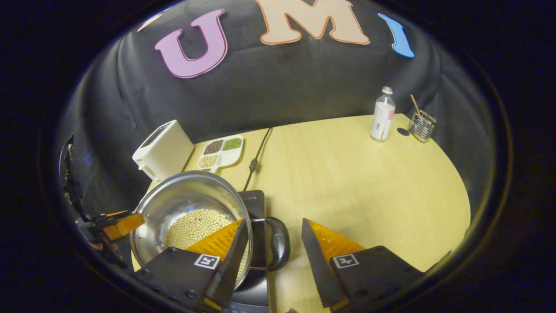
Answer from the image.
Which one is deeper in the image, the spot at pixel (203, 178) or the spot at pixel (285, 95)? The spot at pixel (285, 95).
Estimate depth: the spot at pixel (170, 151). 0.38 m.
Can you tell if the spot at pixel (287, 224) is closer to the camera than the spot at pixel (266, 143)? Yes.
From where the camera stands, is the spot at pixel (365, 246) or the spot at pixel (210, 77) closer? The spot at pixel (365, 246).
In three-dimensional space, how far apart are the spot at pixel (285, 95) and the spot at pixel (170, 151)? 0.44 m.
